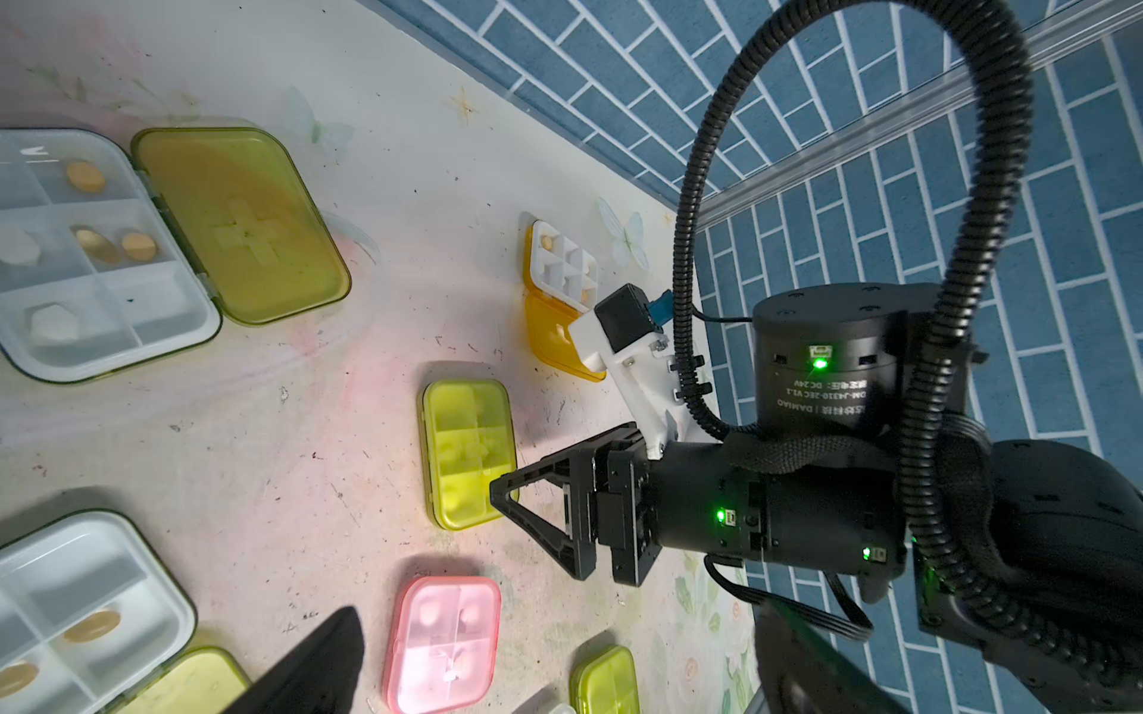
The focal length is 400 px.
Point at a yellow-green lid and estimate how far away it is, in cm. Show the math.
Location: (252, 231)
Endpoints: (183, 246), (301, 182)
Span in the image = √((301 - 183)² + (246 - 182)²) = 134 px
Physical span ≈ 7.2 cm
Distance from the camera = focal length × physical span / span in the image = 400 × 7.2 / 134 = 21.5 cm
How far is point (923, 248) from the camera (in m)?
0.536
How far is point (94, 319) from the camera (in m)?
0.174
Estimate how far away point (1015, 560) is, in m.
0.133
